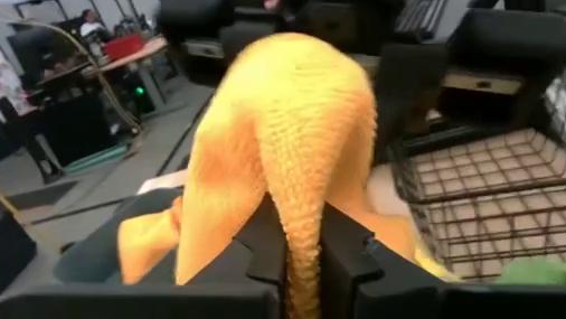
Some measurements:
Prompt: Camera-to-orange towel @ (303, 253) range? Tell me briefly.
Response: I'd estimate 0.077 meters.

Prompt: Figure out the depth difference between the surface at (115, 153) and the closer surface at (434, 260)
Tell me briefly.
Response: It's 3.547 meters deeper.

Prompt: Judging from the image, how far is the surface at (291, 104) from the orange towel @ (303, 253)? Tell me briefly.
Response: Roughly 0.036 meters in a straight line.

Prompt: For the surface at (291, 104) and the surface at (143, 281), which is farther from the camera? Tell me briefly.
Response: The surface at (143, 281) is further.

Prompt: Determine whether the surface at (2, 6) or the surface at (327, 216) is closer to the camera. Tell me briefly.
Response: The surface at (327, 216) is in front.

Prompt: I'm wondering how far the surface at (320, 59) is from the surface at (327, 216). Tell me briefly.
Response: Around 0.044 meters.

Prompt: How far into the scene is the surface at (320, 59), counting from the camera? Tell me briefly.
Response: Estimated at 0.102 meters.

